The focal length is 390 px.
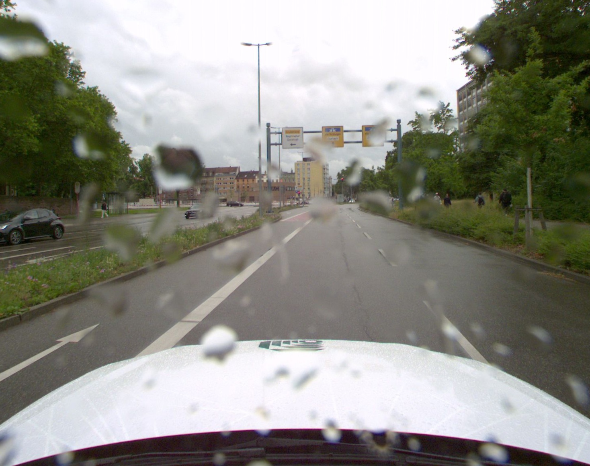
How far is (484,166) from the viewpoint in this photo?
1668 inches

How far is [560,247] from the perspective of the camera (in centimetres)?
776

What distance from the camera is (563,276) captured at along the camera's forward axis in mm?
7550

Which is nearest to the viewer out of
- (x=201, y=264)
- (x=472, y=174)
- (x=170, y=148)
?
(x=201, y=264)

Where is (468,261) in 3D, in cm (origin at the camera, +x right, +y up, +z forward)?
(407, -63, 943)

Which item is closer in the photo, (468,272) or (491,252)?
(468,272)

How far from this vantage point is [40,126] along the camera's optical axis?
89.7ft

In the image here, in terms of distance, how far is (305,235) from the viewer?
15.9 m

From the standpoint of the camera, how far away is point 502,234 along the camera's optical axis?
11311mm

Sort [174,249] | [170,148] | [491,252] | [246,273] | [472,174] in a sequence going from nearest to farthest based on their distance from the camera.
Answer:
[246,273]
[174,249]
[491,252]
[472,174]
[170,148]

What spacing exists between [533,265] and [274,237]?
8.60m

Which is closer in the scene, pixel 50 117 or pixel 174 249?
pixel 174 249

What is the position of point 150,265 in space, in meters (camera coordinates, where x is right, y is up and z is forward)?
(-2.97, -0.64, 8.05)

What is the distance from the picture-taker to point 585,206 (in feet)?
57.4

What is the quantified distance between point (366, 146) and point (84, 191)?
1923 inches

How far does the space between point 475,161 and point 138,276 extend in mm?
41912

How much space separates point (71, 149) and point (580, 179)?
115 feet

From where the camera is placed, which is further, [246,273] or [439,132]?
[439,132]

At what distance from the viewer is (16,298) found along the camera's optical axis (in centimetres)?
514

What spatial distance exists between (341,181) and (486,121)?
68582 millimetres

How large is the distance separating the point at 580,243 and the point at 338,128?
2530cm

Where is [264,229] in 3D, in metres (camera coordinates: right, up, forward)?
(-1.56, 0.23, 19.64)

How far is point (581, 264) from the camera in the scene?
296 inches
